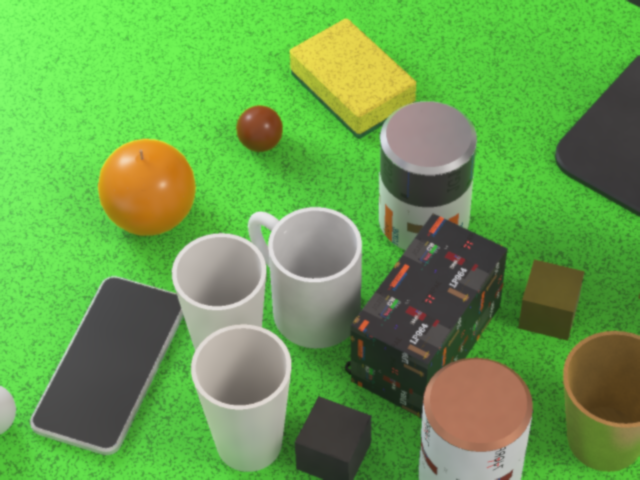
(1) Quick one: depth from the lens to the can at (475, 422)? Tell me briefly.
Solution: Maybe 3.5 feet.
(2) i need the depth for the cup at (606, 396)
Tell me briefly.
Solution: Maybe 3.9 feet.
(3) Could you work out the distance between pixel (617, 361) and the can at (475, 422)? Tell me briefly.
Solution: They're about 0.5 feet apart.
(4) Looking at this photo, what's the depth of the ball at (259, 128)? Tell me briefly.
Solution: Its depth is about 4.4 feet.
